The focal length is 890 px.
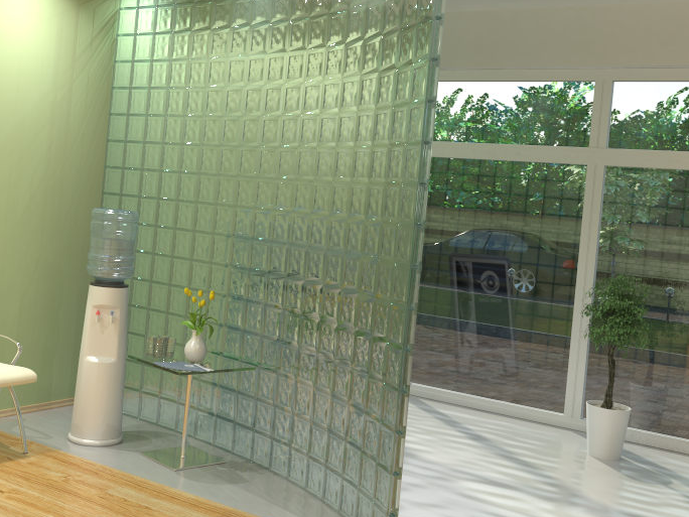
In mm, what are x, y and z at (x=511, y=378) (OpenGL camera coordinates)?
(1440, -1033, -7849)

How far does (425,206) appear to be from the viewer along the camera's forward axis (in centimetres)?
430

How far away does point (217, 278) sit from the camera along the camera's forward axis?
600 centimetres

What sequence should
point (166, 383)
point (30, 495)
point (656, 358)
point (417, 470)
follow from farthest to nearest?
point (656, 358) → point (166, 383) → point (417, 470) → point (30, 495)

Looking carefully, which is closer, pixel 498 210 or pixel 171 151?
pixel 171 151

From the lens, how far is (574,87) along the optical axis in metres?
7.55

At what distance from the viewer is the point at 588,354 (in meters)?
7.50

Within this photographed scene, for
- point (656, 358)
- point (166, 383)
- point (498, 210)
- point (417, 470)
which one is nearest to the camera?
point (417, 470)

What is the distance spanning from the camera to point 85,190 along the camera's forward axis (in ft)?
21.5

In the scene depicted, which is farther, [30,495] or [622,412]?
[622,412]

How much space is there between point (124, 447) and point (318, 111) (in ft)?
8.11

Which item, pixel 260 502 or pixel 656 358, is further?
pixel 656 358

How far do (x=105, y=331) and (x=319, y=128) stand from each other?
1910mm

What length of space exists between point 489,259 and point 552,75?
168 cm

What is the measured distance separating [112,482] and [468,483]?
2.20m

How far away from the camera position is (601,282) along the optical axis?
697cm

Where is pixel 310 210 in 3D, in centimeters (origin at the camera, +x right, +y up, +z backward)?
(-20, 29, -532)

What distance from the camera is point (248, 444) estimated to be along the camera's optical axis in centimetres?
573

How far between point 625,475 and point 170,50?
4353 millimetres

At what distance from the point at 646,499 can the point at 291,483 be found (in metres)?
2.26

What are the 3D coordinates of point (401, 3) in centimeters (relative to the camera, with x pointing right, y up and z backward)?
(30, 132, -460)

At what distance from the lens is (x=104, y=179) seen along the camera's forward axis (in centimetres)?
668

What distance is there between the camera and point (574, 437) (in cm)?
726
